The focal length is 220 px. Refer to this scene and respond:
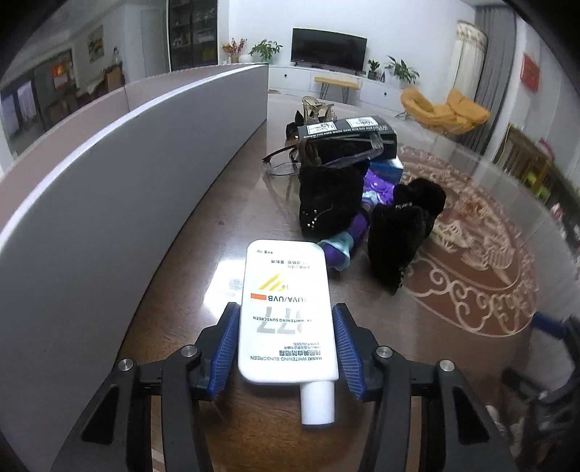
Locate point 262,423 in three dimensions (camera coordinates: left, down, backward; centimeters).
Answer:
(1.1, 8.3, -8.5)

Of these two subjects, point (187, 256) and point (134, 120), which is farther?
point (187, 256)

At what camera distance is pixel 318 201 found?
12.7 centimetres

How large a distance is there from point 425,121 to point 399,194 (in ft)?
6.326

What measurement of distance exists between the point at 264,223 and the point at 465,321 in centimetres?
17.1

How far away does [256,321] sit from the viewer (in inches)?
3.83

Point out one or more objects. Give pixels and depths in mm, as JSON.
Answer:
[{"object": "grey wall", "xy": [109, 188], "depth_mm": 79}, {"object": "black box", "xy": [348, 128], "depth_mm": 192}, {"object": "brown table", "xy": [174, 290], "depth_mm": 127}]

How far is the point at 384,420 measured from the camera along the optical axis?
4.4 centimetres

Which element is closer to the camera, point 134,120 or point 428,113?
point 134,120

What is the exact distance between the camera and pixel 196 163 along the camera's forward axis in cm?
15.4

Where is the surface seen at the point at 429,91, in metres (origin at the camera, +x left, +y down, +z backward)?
(-1.760, -1.948, -1.761)

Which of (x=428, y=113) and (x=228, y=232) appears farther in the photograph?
(x=428, y=113)

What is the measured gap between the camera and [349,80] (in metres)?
1.907

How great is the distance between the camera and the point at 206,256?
14.4 cm

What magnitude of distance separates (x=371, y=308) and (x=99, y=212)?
15.6 centimetres

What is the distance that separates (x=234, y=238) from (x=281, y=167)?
102 millimetres

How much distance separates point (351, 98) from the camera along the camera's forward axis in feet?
6.761

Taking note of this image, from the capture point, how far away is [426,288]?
0.135 m
